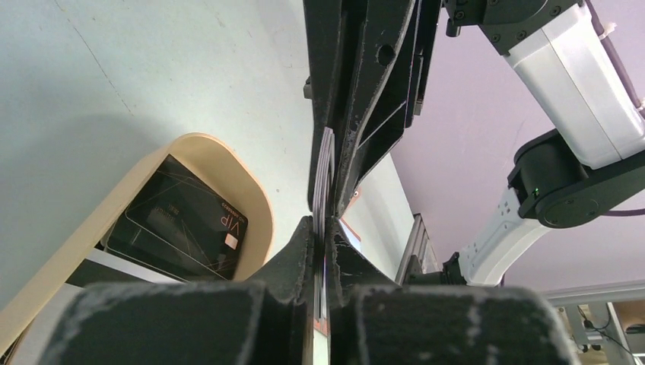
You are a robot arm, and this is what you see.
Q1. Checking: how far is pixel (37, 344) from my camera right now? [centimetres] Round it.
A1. About 13 centimetres.

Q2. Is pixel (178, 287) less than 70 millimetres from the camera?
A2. yes

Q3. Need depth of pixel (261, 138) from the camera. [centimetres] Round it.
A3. The camera is 35 centimetres from pixel (261, 138).

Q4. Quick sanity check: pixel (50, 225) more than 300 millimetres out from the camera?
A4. no

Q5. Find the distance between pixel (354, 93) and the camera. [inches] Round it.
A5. 6 inches from the camera.

